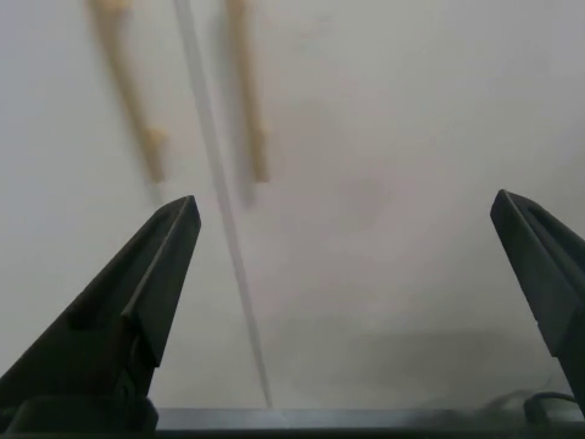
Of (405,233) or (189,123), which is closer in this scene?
(189,123)

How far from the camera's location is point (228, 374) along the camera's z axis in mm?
554

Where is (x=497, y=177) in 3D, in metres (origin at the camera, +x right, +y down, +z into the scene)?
(0.168, -0.035, 0.312)

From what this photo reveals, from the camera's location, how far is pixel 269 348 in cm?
50.3

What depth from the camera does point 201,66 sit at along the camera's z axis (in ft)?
0.876

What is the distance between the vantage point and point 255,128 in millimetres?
290

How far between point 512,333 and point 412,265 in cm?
18.9

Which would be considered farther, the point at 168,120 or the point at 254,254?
the point at 254,254

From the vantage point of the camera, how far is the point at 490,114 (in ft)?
0.905

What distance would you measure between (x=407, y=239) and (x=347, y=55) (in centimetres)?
18.0

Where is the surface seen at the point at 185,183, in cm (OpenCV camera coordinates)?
(-8.7, -3.0, 33.3)

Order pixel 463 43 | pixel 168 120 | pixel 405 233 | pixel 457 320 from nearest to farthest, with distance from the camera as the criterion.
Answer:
pixel 463 43 < pixel 168 120 < pixel 405 233 < pixel 457 320

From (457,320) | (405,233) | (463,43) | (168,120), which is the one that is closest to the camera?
(463,43)

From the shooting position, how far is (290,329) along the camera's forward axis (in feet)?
1.553

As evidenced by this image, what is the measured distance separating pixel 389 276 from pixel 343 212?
0.099 meters

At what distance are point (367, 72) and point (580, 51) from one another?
14.0 cm

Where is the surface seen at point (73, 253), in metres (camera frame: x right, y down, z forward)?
(-0.211, 0.032, 0.394)

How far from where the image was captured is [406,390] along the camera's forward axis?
0.570 meters

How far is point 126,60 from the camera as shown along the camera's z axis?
266 mm

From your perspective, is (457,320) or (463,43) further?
(457,320)

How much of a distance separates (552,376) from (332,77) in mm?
537

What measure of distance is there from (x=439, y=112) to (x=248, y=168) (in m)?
0.151

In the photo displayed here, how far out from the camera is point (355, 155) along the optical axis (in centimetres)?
30.6
